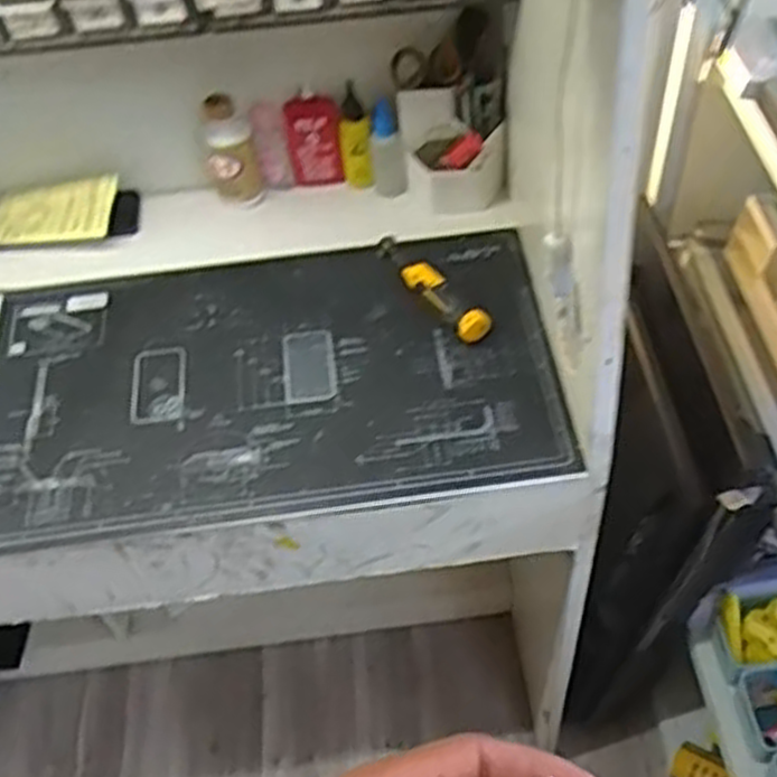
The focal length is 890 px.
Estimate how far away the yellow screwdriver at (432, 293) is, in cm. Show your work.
Opposite edges: (382, 238), (485, 338)
Real span across the view ≈ 14.5 cm
Apparent span = sqrt((485 - 382)^2 + (338 - 238)^2) = 144 px
Depth = focal length * real span / apparent span = 890 * 14.5 / 144 = 89.6 cm
